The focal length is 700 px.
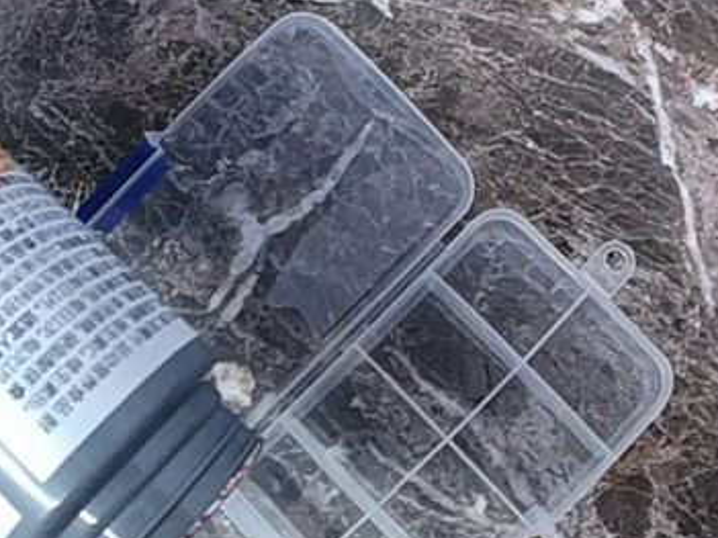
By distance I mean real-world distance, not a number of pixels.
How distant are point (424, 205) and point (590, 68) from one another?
65mm

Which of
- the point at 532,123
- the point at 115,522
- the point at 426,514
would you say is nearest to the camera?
the point at 115,522

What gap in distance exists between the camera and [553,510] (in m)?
0.163

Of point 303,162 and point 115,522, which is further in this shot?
point 303,162

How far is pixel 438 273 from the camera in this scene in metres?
0.185

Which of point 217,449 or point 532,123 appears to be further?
point 532,123

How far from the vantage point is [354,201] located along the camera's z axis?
0.193m

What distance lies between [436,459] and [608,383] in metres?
0.049

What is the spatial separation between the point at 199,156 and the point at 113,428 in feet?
0.407

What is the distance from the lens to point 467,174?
6.83 inches

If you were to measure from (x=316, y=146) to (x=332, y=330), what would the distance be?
0.055 m

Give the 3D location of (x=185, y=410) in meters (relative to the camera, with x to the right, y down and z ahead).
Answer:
(-0.027, 0.022, 0.104)

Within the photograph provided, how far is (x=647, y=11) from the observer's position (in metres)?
0.196

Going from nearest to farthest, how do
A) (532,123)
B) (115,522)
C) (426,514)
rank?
(115,522) → (426,514) → (532,123)

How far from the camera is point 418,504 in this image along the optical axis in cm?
17.2

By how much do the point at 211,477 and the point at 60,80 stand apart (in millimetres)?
168

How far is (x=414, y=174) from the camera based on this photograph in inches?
7.59

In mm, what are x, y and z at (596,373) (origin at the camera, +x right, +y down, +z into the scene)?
(62, 26, 175)

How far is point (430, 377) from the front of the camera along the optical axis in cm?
18.0

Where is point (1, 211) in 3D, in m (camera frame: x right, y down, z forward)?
(-0.055, -0.010, 0.098)

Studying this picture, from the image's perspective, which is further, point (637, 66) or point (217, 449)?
point (637, 66)

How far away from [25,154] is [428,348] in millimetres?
143

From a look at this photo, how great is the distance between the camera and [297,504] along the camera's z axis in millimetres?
176
